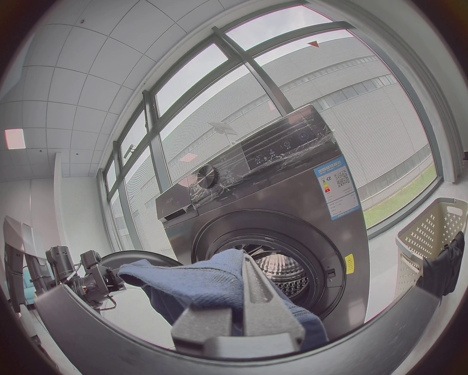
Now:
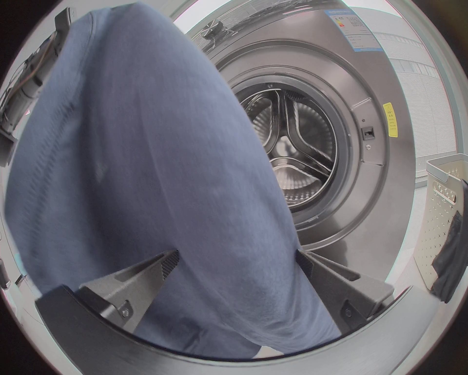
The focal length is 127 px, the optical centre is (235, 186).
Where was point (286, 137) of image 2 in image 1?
hidden
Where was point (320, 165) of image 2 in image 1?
hidden
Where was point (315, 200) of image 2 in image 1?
[298, 299]
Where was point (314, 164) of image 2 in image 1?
hidden
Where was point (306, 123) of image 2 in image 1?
hidden
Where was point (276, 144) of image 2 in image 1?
hidden
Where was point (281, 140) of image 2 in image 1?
hidden
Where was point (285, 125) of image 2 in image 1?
hidden
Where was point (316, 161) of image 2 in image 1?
hidden
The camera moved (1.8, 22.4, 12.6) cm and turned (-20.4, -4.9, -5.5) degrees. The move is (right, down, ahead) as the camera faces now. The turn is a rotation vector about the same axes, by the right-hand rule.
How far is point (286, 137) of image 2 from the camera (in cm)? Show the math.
Same point in image 1: hidden, so can't triangulate
Depth ≈ 45.1 cm
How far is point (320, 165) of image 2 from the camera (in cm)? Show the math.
Same point in image 1: hidden, so can't triangulate
Depth ≈ 42.2 cm
